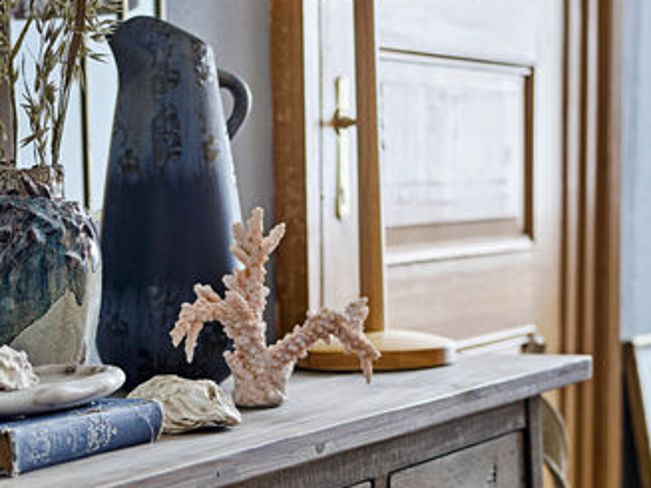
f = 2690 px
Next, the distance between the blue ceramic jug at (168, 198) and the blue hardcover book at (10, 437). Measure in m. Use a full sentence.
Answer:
distance from the blue ceramic jug at (168, 198) to the blue hardcover book at (10, 437) is roughly 0.52 m
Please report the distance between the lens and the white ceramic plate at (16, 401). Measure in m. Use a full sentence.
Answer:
Judging by eye, the white ceramic plate at (16, 401) is 2.33 m from the camera.
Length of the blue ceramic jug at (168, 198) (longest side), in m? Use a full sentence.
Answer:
Judging from the image, the blue ceramic jug at (168, 198) is about 0.35 m long.
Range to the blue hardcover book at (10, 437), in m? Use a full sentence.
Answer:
The blue hardcover book at (10, 437) has a depth from the camera of 2.28 m.
